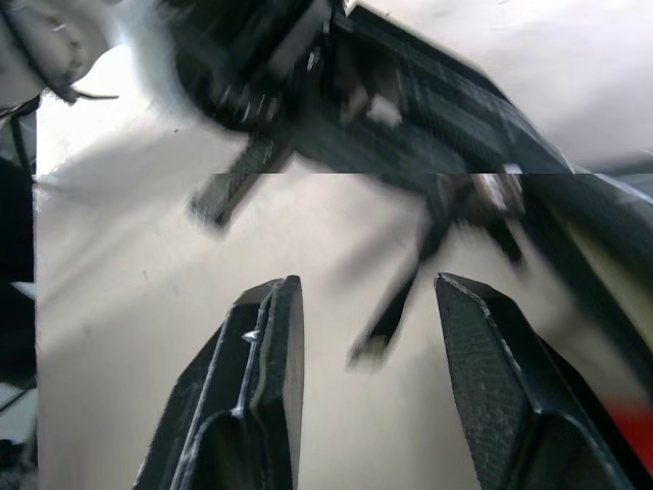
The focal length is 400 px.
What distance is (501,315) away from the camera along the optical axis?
0.235 ft

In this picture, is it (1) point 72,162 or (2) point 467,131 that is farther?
(1) point 72,162

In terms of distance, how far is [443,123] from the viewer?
8.9cm

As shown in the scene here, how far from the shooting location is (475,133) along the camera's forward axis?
0.09 m

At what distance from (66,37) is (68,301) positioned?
5.34 inches

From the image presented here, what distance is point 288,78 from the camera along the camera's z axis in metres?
0.11

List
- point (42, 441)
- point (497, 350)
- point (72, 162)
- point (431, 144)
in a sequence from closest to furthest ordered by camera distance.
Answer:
point (497, 350) < point (431, 144) < point (42, 441) < point (72, 162)

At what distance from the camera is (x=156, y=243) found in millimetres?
217

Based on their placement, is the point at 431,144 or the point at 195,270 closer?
the point at 431,144

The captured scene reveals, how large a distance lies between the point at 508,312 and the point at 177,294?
0.521 ft

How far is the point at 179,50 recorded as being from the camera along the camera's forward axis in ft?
0.34

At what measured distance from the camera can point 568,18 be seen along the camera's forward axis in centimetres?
17.8

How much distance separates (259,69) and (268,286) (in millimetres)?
57

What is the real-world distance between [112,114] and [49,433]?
0.22 meters

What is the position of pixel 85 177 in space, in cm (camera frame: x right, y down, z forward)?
(-16.5, -4.7, 27.8)

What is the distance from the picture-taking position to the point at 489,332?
6.9 cm

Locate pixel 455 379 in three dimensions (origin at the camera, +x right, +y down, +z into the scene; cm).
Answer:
(3.0, 3.0, 9.0)

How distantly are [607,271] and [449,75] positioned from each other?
0.175 feet

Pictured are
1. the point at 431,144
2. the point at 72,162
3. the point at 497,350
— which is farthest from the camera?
the point at 72,162

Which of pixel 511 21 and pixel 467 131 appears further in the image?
pixel 511 21

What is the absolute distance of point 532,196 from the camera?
0.261ft

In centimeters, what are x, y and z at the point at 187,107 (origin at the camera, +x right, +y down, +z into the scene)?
(-4.0, -4.1, 12.0)

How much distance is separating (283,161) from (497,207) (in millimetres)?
68
